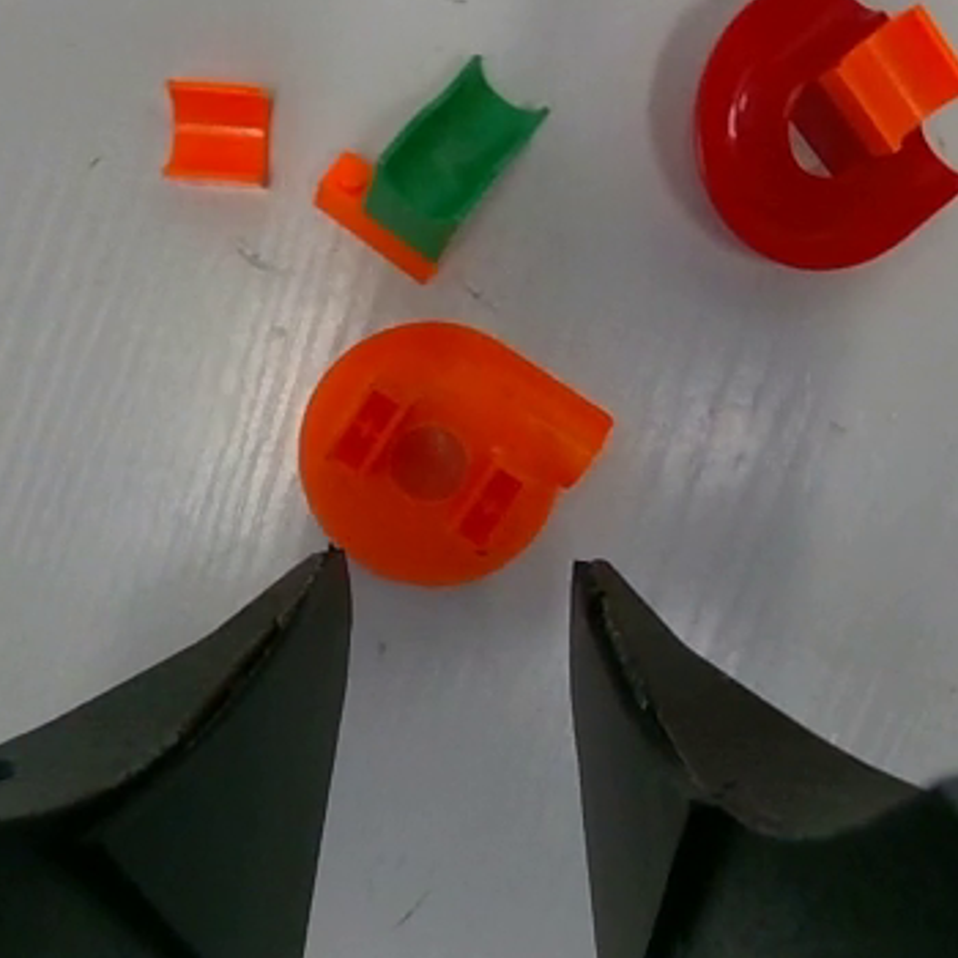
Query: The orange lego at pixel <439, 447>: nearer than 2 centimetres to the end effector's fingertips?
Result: No
